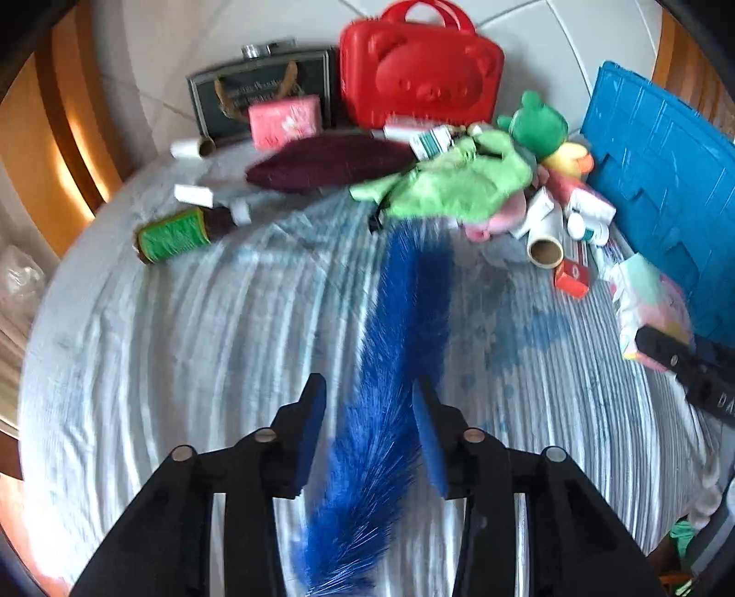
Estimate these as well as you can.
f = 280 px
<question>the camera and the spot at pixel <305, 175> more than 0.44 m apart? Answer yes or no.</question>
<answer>No</answer>
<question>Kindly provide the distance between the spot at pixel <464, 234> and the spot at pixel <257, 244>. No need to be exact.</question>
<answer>0.26 m</answer>
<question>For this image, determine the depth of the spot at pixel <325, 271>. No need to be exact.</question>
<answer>0.30 m</answer>
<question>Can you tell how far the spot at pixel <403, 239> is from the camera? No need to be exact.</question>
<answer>0.32 m</answer>
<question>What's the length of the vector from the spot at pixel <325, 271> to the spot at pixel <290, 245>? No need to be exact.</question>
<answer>0.06 m</answer>
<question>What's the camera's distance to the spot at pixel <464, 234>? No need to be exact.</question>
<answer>0.34 m</answer>
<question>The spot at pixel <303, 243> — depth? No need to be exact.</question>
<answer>0.32 m</answer>
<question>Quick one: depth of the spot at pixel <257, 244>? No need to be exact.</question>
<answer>0.32 m</answer>
